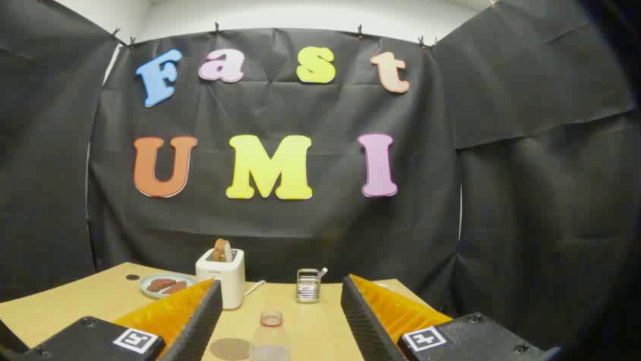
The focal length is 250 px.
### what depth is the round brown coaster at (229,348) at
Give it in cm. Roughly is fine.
Approximately 38 cm.

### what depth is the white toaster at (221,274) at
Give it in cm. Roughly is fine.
Approximately 57 cm.

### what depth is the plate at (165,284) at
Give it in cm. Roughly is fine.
Approximately 65 cm.

